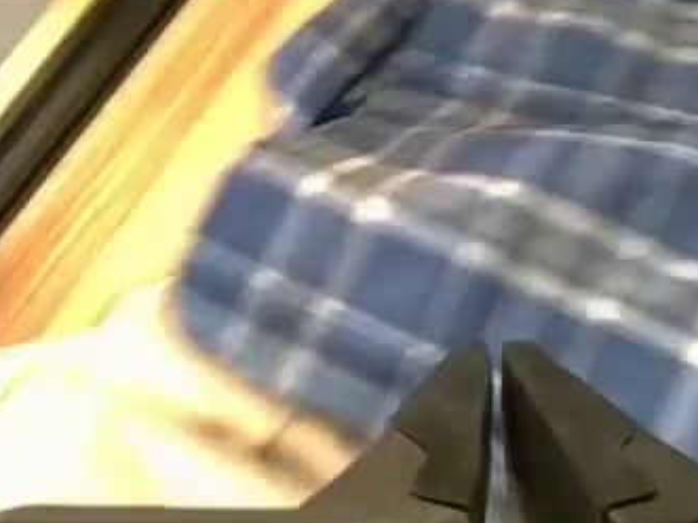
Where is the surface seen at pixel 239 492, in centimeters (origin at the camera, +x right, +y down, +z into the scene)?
(-3.3, 7.2, 21.8)

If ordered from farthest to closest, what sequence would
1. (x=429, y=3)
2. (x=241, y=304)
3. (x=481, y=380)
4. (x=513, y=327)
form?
(x=429, y=3)
(x=241, y=304)
(x=513, y=327)
(x=481, y=380)

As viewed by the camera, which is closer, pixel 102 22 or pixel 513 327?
pixel 513 327

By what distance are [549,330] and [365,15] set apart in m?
0.143

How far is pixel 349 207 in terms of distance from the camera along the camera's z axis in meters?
0.193

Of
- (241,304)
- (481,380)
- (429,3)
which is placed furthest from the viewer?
(429,3)

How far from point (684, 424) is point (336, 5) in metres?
0.193

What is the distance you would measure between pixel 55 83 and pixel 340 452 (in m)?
0.186

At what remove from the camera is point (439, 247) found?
18.1cm

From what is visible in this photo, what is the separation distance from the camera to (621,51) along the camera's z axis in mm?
219

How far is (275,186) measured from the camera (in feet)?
0.670

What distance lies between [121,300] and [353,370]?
0.129 m

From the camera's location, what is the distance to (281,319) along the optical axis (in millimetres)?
203

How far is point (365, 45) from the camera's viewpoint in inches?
9.91

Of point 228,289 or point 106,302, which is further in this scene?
point 106,302

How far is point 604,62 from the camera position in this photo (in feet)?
0.718

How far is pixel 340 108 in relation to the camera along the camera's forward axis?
253mm

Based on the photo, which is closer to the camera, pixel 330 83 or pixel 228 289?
pixel 228 289

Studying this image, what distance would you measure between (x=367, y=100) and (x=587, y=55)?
79 millimetres

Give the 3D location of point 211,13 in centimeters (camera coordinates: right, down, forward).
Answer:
(-5.5, -10.2, 28.9)

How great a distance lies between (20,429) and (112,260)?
0.088 m

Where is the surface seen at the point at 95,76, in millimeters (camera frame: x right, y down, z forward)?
(-100, -74, 288)

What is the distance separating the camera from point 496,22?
0.781 feet
